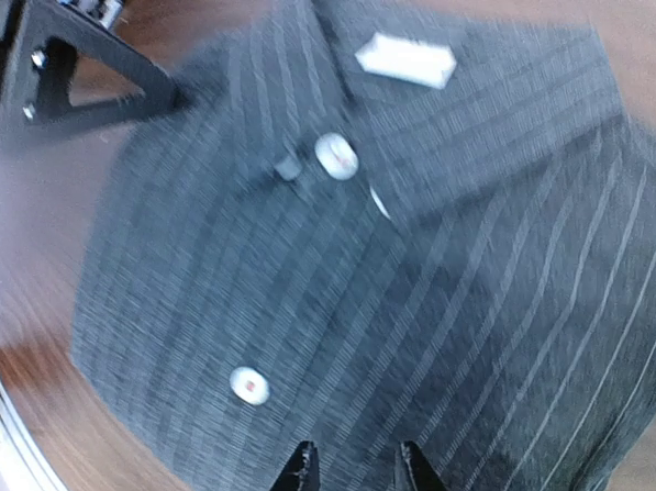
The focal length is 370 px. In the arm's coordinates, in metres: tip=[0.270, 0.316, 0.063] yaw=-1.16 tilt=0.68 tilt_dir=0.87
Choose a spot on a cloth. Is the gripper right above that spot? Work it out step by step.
Cloth: at (433, 275)
Where the gripper would land: (379, 439)
Error right in the picture ≈ 0.019 m
Error up in the picture ≈ 0.054 m
Picture right, in the arm's axes = (cos(yaw), sin(yaw)) = (cos(-1.16), sin(-1.16)) = (0.399, -0.917)
Picture up, in the arm's axes = (-sin(yaw), cos(yaw)) = (0.917, 0.399)
Move = error right · picture right + error up · picture up = 0.019 · (0.399, -0.917) + 0.054 · (0.917, 0.399) = (0.057, 0.004) m
Target = tip + move = (0.270, 0.316) + (0.057, 0.004) = (0.327, 0.320) m
Length of the move = √(0.057² + 0.004²) = 0.057 m
Lined up (within 0.02 m)? 0.057 ≥ 0.02, so no
